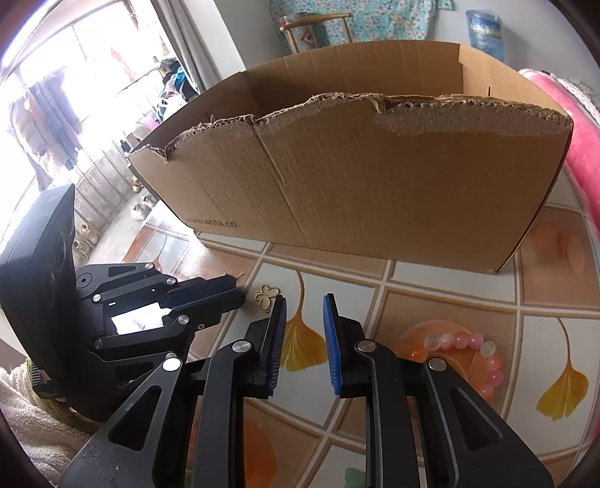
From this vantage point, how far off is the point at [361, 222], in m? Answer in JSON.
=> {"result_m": 0.125}
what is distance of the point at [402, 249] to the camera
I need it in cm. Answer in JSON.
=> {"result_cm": 13.3}
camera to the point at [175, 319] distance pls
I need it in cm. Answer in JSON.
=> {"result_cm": 12.4}
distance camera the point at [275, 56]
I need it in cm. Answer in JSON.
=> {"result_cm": 131.5}
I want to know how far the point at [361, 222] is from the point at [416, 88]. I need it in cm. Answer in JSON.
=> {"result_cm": 21.3}
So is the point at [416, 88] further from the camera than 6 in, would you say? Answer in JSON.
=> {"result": true}
